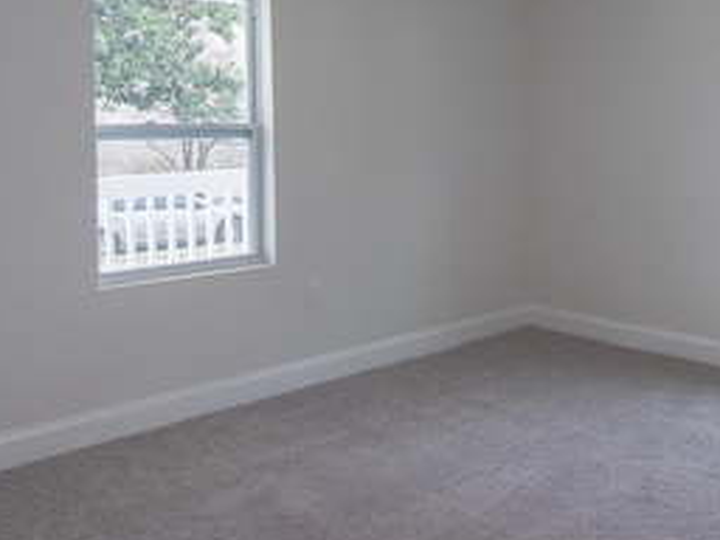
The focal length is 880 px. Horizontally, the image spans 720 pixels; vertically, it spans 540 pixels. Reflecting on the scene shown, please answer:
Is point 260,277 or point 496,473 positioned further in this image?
point 260,277

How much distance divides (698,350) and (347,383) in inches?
74.3

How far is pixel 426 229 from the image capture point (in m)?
5.11

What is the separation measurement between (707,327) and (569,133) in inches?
57.4

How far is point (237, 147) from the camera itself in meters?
4.46

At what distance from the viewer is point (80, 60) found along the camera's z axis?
3878mm

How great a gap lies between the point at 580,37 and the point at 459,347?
199 centimetres

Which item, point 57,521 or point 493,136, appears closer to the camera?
point 57,521

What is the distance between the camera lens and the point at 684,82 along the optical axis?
177 inches

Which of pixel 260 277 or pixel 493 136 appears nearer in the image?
pixel 260 277

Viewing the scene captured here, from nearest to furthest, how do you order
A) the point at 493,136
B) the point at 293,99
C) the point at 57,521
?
the point at 57,521 → the point at 293,99 → the point at 493,136

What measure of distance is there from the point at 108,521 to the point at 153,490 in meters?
0.25

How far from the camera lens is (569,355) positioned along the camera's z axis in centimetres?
495

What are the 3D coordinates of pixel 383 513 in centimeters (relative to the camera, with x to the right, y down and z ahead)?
(11, 82, 322)

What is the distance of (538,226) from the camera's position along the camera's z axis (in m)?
5.59

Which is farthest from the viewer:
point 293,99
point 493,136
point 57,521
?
point 493,136

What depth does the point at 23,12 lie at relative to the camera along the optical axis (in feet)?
12.2

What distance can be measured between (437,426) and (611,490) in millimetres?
983

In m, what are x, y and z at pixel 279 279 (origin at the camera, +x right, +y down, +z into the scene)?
(-0.36, 0.03, 4.56)

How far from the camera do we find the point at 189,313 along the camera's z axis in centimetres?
432

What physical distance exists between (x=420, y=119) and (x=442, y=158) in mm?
288

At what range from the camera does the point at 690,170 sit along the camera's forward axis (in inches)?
179

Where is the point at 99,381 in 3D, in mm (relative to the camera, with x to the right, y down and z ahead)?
(-1043, 437, 4129)
